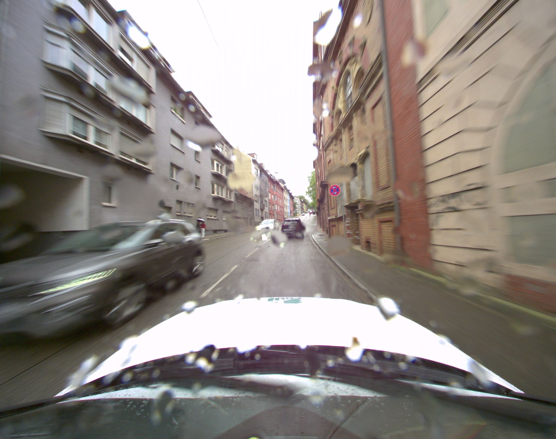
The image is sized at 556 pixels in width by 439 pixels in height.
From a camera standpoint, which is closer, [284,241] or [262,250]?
[262,250]

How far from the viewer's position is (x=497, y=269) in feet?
11.4

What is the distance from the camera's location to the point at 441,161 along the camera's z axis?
449 centimetres

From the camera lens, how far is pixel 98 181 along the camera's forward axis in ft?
33.5

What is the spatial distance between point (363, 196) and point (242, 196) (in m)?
26.5

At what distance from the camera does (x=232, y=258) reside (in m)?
8.32

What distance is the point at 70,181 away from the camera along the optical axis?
9.64m

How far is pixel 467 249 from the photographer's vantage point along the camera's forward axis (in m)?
3.97

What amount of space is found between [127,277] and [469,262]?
5986 millimetres

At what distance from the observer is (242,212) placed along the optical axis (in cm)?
3311

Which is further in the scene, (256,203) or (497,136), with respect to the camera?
(256,203)

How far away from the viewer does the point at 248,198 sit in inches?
1407

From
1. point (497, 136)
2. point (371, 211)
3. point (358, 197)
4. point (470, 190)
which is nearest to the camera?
point (497, 136)

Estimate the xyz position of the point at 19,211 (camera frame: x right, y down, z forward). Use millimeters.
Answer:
(-12121, -314, 9623)

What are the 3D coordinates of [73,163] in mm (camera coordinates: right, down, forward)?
(-9092, -2352, 9092)

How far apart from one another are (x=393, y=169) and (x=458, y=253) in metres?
2.88

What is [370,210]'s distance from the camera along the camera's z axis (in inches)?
311

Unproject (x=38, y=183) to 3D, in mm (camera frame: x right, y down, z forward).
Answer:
(-11313, -1589, 9666)

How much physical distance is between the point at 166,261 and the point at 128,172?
1094 cm

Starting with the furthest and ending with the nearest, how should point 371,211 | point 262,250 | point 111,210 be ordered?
point 111,210 > point 262,250 > point 371,211

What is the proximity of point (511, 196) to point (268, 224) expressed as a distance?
2065 cm

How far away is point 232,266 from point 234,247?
5.26 metres

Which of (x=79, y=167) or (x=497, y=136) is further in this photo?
(x=79, y=167)
